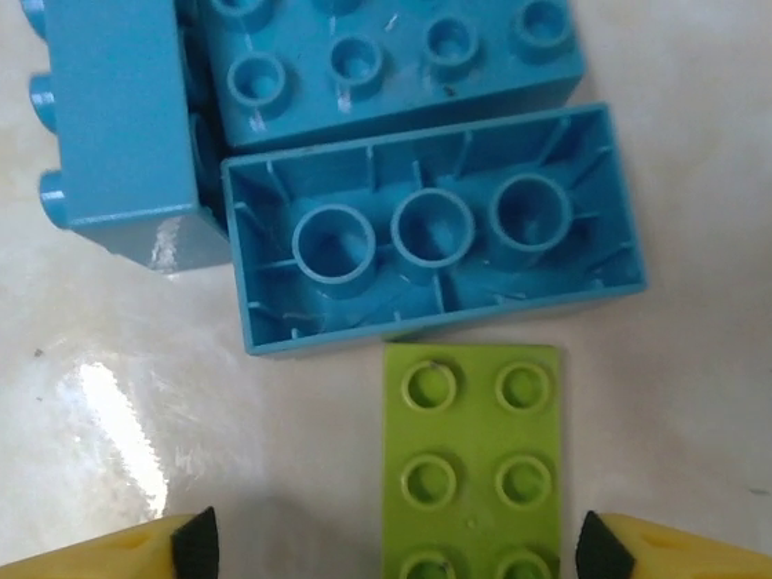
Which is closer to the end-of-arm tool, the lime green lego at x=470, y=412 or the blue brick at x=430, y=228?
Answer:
The lime green lego
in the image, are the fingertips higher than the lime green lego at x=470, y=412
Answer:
No
